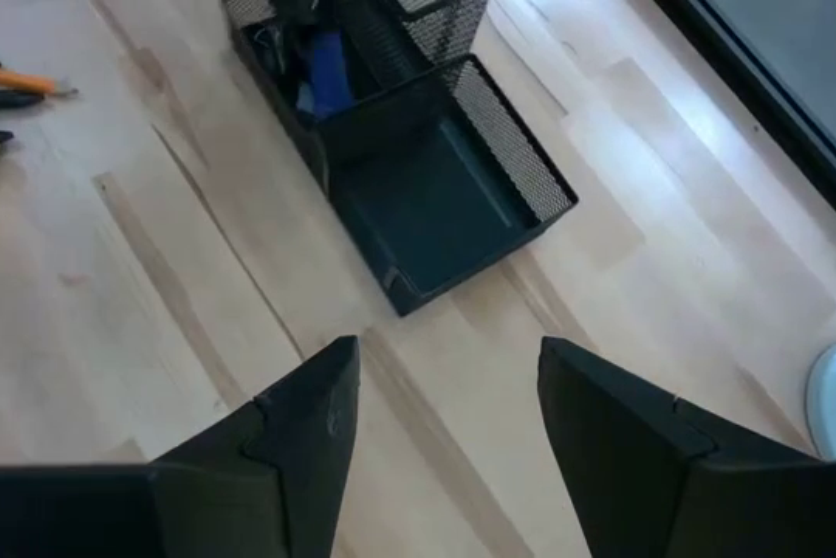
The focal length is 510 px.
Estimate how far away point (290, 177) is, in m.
0.294
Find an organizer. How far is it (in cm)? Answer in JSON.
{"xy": [441, 183], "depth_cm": 30.7}
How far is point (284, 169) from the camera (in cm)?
29.5
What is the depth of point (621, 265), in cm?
31.2
